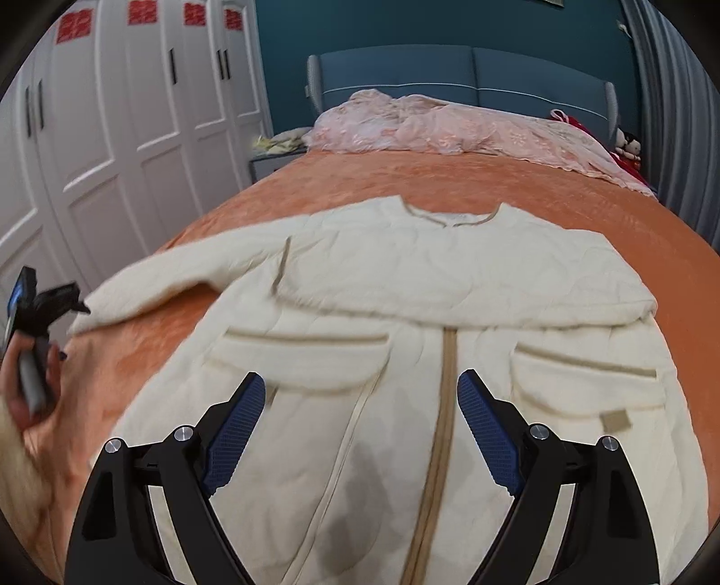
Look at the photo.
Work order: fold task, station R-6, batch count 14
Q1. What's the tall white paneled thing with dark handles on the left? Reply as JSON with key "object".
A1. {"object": "wardrobe"}

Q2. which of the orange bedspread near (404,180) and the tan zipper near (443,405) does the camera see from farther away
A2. The orange bedspread

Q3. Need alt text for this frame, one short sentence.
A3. A bedroom seen from a gripper camera, with clothing laid out on a bed.

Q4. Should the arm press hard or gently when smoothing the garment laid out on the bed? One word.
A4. Gently

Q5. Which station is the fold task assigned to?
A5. The fold task is assigned to station R-6.

